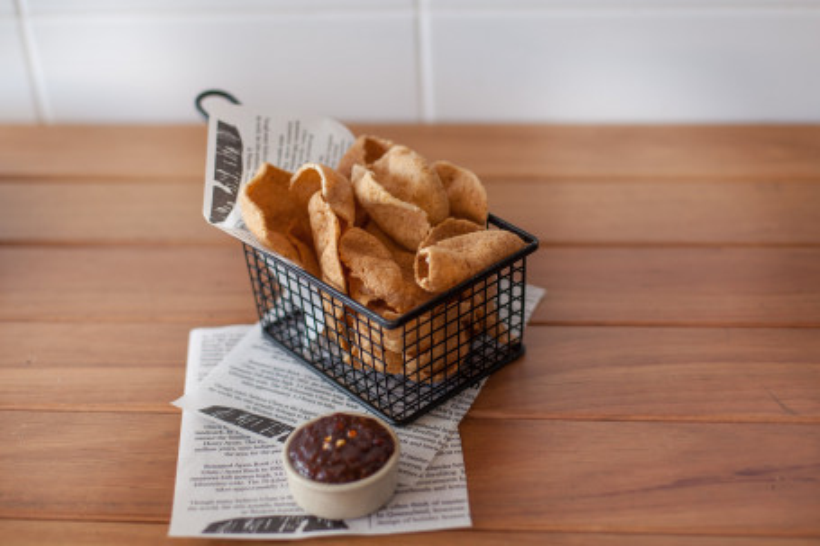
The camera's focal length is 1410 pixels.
Prompt: For this image, determine the depth of the golden fried snack at (278, 217). Report lengths in centimeters. Number only.
Response: 91.0

Prompt: I'd like to know the width of the white ceramic dip bowl. Report lengths in centimeters. Number only.
Response: 6.3

Prompt: Measure the red chilli dip for me, longest side. Report lengths in centimeters. Number only.
Response: 6.0

